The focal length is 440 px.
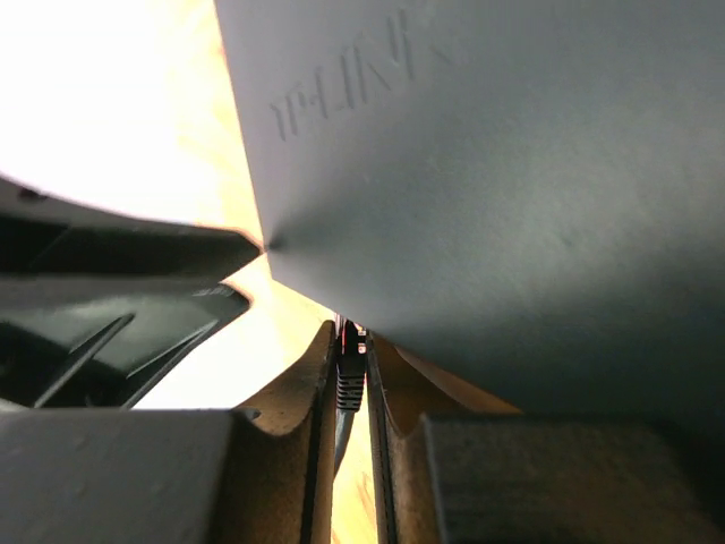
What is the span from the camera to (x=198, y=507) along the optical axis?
0.096 feet

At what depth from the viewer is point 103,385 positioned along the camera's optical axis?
0.530 feet

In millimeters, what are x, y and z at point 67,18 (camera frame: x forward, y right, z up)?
(529, -354, 307)

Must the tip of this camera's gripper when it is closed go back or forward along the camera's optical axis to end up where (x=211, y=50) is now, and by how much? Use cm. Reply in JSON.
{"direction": "forward", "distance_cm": 12.5}

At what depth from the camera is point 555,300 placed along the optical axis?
0.204 feet

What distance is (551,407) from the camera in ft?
0.221

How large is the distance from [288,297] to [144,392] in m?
0.105

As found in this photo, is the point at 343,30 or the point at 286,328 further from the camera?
the point at 286,328

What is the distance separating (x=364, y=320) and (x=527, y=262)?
0.185ft

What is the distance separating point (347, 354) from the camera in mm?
134

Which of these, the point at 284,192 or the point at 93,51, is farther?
the point at 93,51

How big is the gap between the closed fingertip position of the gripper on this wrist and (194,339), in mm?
55

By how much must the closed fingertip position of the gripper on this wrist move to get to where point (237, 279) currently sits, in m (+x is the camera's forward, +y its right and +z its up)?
(0.209, -0.097, 0.013)

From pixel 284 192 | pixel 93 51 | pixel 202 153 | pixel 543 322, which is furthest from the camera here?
pixel 93 51

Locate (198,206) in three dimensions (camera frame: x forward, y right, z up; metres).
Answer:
(0.533, -0.193, 0.077)

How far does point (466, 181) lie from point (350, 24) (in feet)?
0.129

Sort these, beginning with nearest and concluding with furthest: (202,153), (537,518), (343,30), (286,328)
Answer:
(537,518) < (343,30) < (286,328) < (202,153)

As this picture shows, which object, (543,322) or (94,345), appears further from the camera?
(94,345)

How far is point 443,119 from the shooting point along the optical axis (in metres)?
0.072

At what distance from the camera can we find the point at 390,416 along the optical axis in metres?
0.070

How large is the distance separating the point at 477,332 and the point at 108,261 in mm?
138

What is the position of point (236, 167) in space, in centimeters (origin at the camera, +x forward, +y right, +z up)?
(29.1, -8.1, 6.8)

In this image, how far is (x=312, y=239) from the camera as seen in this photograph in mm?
131

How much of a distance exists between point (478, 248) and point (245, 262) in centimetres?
10.8

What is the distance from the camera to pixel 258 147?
5.68 inches

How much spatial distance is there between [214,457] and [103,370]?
0.504ft

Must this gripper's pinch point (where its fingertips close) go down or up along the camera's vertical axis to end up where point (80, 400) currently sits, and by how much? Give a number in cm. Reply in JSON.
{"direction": "down", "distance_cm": 2.7}
